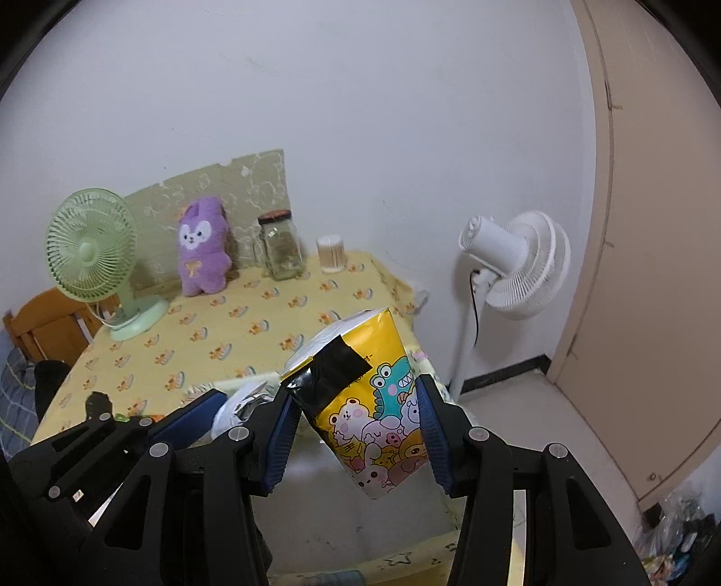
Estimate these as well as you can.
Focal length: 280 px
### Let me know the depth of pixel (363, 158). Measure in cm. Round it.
59 centimetres.

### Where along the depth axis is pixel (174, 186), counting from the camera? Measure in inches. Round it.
21 inches.

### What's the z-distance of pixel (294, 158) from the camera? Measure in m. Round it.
0.56 metres.

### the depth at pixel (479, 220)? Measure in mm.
560 millimetres.

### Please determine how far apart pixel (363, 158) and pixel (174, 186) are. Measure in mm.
471 millimetres.

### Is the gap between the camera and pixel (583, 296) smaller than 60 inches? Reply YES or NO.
YES.

